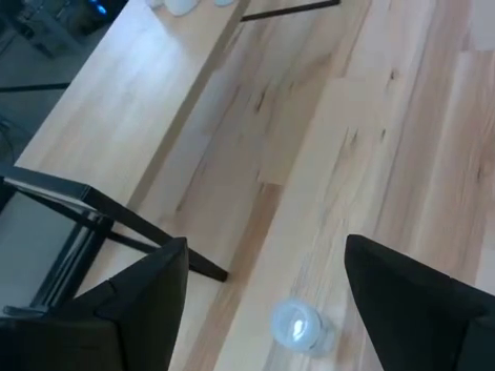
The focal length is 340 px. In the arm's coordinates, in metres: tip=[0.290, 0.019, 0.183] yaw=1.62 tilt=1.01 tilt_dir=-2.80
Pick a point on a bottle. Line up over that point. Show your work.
Bottle: at (302, 330)
Where the gripper would land: (360, 350)
Error right in the picture ≈ -0.028 m
Error up in the picture ≈ 0.005 m
Picture right, in the arm's axes = (cos(yaw), sin(yaw)) = (cos(1.62), sin(1.62)) = (-0.049, 0.999)
Picture up, in the arm's axes = (-sin(yaw), cos(yaw)) = (-0.999, -0.049)
Move = error right × picture right + error up × picture up = -0.028 × (-0.049, 0.999) + 0.005 × (-0.999, -0.049) = (-0.004, -0.028) m
Target = tip + move = (0.290, 0.019) + (-0.004, -0.028) = (0.286, -0.009) m
Length of the move = √((-0.004)² + (-0.028)²) = 0.028 m
Lined up already (within 0.02 m)? 0.028 ≥ 0.02, so no
